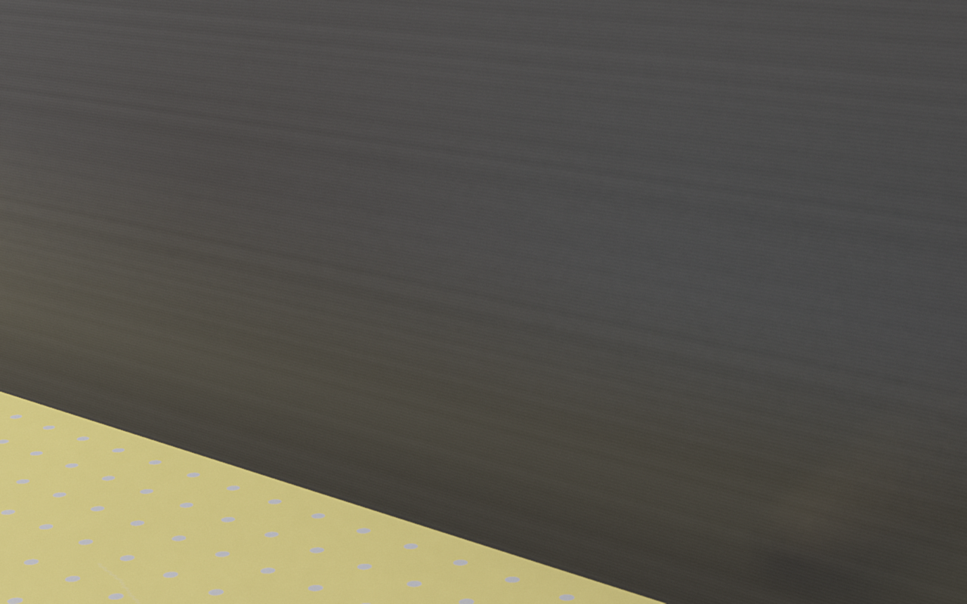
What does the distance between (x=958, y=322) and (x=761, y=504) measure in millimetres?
53

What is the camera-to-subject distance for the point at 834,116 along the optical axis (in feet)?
0.977

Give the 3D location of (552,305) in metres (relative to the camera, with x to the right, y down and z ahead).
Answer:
(0.013, 0.001, 0.346)

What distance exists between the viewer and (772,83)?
0.998 feet

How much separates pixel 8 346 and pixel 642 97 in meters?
0.213

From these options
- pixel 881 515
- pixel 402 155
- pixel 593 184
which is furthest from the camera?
pixel 402 155

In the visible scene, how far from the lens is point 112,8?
0.413 m

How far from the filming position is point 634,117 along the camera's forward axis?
0.324 meters

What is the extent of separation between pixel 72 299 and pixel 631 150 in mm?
175

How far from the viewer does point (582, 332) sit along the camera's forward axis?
34.2cm

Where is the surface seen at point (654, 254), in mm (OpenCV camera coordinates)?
(30, -8, 327)

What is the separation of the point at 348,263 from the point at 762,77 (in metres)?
0.109

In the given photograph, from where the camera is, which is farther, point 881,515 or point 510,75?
point 510,75

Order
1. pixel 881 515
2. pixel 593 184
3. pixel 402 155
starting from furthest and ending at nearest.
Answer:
pixel 402 155 > pixel 593 184 > pixel 881 515

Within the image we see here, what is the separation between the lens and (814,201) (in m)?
0.304

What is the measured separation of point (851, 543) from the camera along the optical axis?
0.312 metres

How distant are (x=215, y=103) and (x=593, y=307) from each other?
10.6 centimetres

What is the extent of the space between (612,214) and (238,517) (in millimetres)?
111

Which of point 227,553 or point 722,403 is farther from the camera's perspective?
point 227,553

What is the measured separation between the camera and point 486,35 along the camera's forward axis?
1.124 ft

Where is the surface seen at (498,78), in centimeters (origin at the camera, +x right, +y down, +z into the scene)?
(0.3, -4.1, 34.3)

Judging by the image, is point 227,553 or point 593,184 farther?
point 227,553

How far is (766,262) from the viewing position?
312 mm
